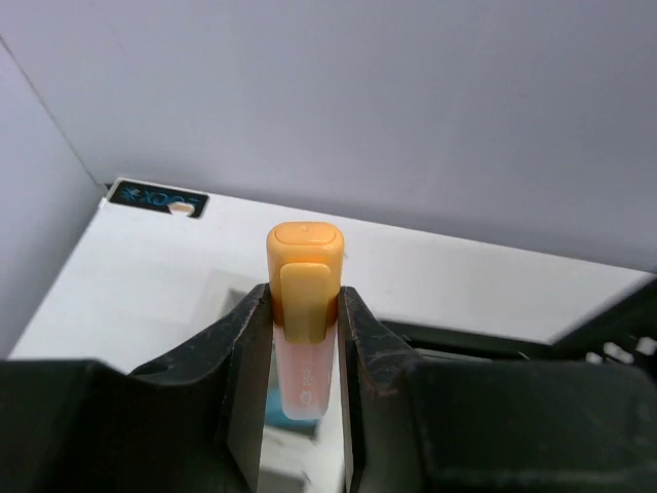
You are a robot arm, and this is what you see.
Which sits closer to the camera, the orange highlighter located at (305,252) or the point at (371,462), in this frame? the point at (371,462)
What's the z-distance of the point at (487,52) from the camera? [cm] roughly 27.8 centimetres
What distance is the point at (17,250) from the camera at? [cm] roughly 38.9 centimetres
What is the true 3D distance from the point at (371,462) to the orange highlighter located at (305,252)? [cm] roughly 6.8 centimetres
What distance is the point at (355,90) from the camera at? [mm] roughly 325 millimetres
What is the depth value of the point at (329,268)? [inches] roughly 4.9 inches
